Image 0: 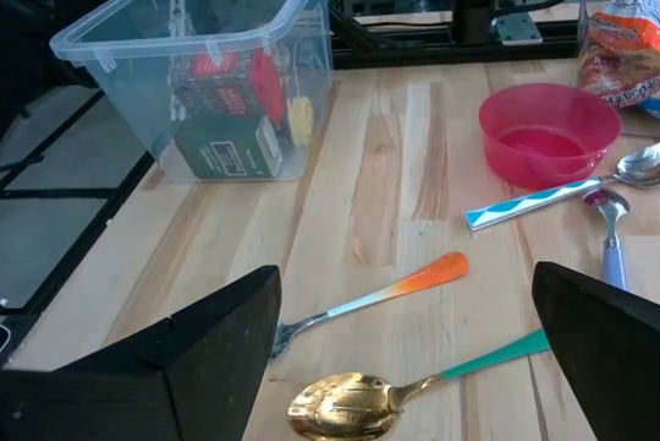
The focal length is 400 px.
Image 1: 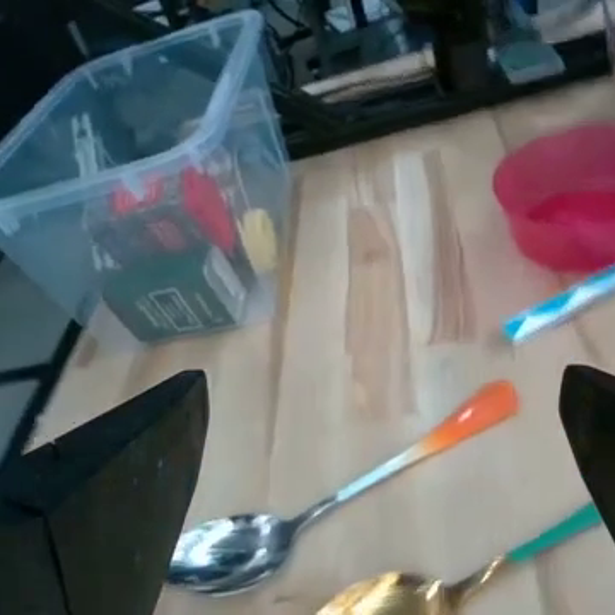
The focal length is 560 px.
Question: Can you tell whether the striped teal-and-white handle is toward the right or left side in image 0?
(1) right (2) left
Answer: (1)

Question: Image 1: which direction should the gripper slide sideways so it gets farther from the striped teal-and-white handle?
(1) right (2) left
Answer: (2)

